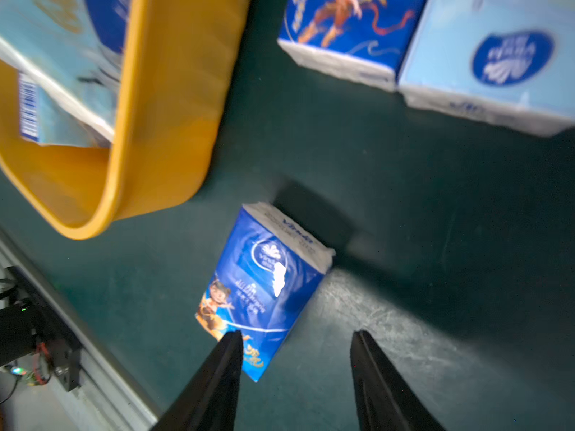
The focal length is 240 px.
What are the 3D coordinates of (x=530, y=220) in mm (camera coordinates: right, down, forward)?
(94, 2, 93)

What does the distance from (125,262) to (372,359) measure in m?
0.233

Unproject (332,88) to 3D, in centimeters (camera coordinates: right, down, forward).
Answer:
(2.3, -5.9, 12.1)

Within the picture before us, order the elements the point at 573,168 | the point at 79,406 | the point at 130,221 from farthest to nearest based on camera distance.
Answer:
1. the point at 79,406
2. the point at 130,221
3. the point at 573,168

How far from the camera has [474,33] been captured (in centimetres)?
7.4

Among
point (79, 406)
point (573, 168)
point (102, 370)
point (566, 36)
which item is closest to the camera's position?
point (566, 36)

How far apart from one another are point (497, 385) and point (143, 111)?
0.186m

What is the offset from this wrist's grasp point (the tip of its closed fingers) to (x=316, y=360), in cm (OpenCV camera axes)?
(1.7, 3.0, 4.7)

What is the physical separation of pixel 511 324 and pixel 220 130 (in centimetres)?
17.3

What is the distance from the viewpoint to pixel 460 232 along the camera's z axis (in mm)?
104

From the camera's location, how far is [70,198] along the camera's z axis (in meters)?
0.147

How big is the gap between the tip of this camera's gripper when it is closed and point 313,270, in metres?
0.032

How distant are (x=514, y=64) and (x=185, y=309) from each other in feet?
0.724

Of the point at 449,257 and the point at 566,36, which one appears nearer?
the point at 566,36

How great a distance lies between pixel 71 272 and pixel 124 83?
28.8cm

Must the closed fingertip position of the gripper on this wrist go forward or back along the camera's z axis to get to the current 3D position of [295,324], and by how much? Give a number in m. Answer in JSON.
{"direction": "forward", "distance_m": 0.051}

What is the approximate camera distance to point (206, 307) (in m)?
0.133

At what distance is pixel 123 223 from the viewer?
220mm

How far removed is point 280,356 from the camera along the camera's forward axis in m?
0.155

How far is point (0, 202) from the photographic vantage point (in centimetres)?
36.3

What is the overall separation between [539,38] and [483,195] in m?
0.051

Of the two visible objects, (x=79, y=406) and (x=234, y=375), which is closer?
(x=234, y=375)

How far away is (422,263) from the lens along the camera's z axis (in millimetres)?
113

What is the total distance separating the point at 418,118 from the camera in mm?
107

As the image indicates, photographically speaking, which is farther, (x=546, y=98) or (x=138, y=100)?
(x=138, y=100)

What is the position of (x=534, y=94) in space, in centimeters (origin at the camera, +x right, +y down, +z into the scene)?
(7.1, -3.3, 6.9)

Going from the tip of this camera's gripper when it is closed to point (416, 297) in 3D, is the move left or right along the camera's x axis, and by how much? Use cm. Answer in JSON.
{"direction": "right", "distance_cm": 6.1}
